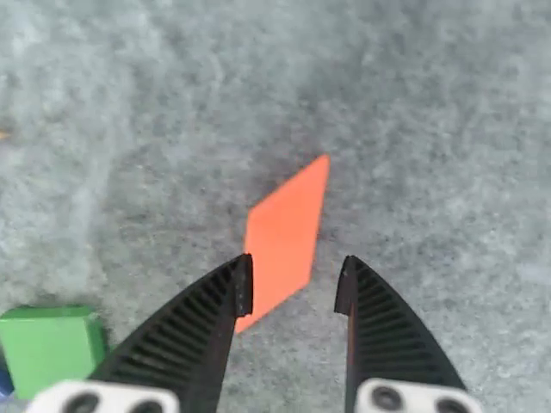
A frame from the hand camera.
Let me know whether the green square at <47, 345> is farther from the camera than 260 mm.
no
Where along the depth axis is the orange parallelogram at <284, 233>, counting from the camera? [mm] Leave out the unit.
154
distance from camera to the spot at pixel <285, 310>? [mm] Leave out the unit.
161
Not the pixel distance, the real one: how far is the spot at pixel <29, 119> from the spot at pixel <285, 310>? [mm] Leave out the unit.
119
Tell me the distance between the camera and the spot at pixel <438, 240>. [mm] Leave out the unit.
160
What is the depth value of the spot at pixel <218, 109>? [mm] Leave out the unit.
141
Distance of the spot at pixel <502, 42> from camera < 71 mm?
no
